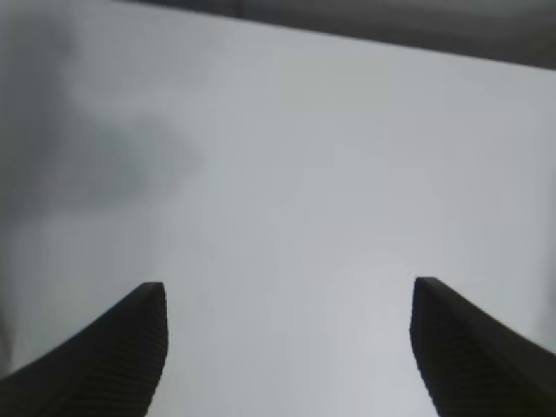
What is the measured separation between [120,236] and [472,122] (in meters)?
0.326

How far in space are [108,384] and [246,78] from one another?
340 mm

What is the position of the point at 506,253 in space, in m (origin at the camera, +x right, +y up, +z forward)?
(0.201, -0.048, 0.400)

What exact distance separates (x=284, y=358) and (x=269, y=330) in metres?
0.026

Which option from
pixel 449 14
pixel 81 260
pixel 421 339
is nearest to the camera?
pixel 421 339

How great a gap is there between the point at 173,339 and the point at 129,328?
0.987 feet

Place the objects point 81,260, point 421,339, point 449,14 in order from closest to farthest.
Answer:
1. point 421,339
2. point 81,260
3. point 449,14

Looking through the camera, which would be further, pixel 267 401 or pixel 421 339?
pixel 267 401

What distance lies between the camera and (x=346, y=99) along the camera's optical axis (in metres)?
0.400

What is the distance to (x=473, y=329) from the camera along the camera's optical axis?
0.296ft

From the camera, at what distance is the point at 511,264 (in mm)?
400

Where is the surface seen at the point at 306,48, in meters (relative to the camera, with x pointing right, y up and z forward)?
(0.023, 0.136, 0.404)

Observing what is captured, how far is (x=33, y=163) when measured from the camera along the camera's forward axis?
1.237 feet

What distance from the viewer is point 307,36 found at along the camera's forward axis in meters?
0.405

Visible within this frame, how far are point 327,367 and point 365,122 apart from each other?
8.53 inches

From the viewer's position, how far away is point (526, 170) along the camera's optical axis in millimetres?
406

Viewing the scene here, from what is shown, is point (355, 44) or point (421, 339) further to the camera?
point (355, 44)

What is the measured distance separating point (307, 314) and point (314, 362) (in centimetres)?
4.1

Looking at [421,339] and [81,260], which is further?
[81,260]

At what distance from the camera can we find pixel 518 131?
40.8 centimetres

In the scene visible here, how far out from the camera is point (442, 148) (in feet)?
1.318

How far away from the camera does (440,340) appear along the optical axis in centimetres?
10.3

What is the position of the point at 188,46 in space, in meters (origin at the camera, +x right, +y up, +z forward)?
(-0.081, 0.134, 0.394)
